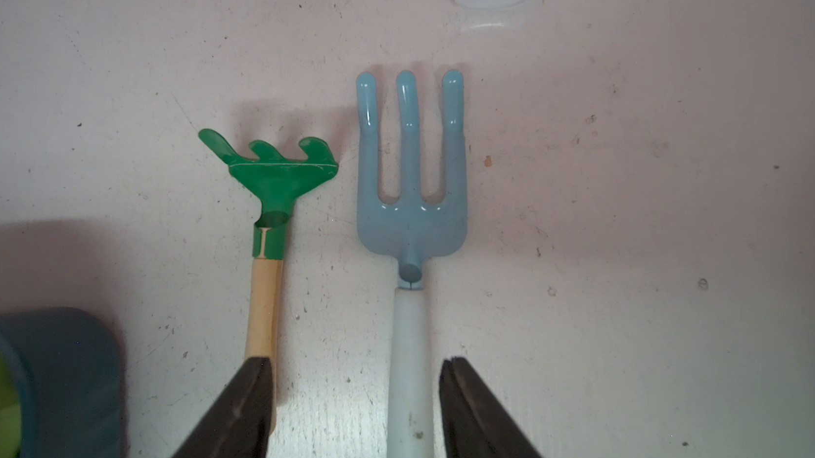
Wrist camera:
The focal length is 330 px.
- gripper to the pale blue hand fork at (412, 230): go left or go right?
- The side of the gripper that the pale blue hand fork at (412, 230) is on is the right.
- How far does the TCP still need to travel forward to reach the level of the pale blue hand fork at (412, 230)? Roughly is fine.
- Only counting the approach direction, the pale blue hand fork at (412, 230) is forward of the fingertip plane by 10cm.
